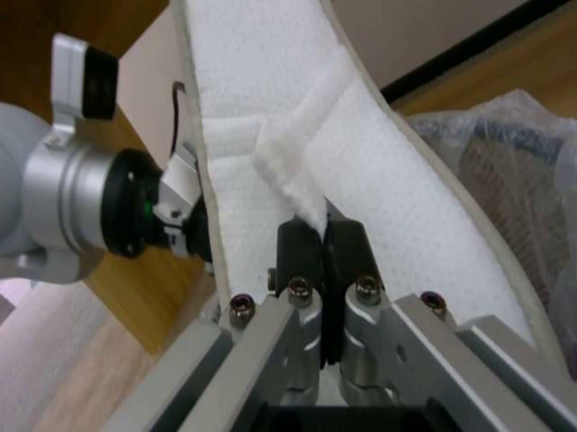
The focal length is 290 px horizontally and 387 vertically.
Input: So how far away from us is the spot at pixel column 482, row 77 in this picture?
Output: 66.3 centimetres.
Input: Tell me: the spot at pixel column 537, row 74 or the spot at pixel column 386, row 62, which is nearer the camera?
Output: The spot at pixel column 537, row 74.
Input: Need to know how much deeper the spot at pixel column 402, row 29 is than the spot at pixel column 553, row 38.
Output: 37.1 centimetres.
